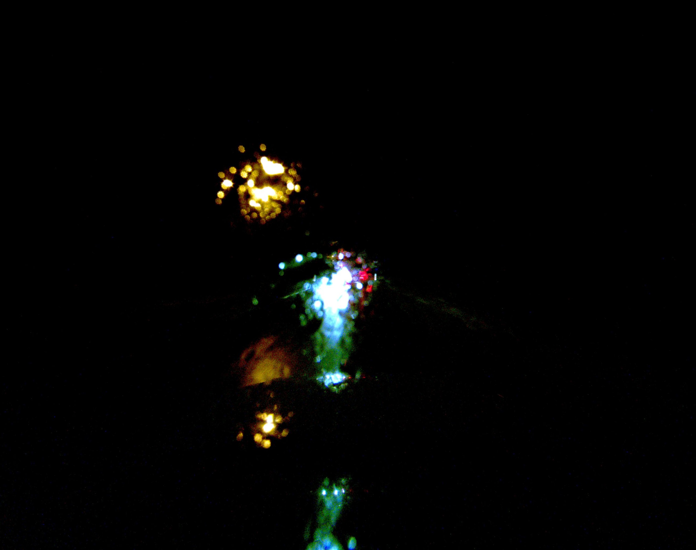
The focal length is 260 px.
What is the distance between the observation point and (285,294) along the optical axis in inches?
705

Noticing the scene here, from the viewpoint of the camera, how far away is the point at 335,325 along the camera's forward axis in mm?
7639

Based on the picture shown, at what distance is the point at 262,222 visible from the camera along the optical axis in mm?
52578

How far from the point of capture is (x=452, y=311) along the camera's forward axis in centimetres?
939

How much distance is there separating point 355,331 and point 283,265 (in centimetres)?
4840

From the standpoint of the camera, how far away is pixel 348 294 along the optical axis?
25346mm

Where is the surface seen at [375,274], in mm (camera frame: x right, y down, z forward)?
(3479, 165, 40480)

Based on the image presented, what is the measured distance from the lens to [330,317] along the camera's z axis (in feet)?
29.6

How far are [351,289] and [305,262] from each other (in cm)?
1680

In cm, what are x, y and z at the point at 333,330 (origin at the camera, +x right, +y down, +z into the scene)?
(-51, 151, 699)

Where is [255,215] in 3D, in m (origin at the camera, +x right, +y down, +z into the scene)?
(-5.80, -3.41, 15.55)

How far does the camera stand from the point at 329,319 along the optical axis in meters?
8.78

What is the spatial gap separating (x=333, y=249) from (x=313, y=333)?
2578 inches

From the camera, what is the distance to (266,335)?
6.61 metres

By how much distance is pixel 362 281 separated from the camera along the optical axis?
2542cm
